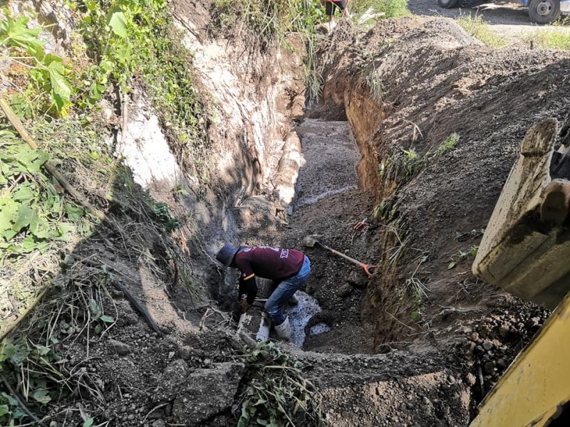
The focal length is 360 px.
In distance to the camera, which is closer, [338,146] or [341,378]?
[341,378]

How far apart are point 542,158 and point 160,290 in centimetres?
264

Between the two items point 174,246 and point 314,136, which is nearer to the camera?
point 174,246

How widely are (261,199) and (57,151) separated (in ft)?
10.5

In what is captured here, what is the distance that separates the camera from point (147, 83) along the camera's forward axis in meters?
3.91

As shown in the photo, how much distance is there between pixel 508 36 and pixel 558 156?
10.1 meters

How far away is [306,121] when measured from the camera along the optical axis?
8109 millimetres

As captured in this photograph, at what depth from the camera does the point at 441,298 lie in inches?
109

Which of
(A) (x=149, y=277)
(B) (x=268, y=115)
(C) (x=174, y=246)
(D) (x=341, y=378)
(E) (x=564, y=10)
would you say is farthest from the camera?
(E) (x=564, y=10)

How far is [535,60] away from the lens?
4.60m

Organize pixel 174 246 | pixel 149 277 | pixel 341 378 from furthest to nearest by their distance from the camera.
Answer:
1. pixel 174 246
2. pixel 149 277
3. pixel 341 378

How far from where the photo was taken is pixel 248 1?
5.56 meters

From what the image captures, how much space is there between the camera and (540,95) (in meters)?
3.78

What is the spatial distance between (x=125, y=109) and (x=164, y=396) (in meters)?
2.71

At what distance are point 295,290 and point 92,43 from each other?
3225 millimetres

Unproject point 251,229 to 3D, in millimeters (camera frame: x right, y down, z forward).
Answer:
(-480, 227, 5133)

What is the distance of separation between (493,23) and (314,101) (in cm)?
714

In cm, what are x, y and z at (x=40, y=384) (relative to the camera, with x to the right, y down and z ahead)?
(-131, 91, 193)

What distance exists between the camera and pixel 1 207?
2252mm

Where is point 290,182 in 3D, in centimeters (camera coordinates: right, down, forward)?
(9, -55, 641)

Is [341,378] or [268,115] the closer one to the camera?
[341,378]

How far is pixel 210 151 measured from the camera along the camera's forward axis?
4.76 metres

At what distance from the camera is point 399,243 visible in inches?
147
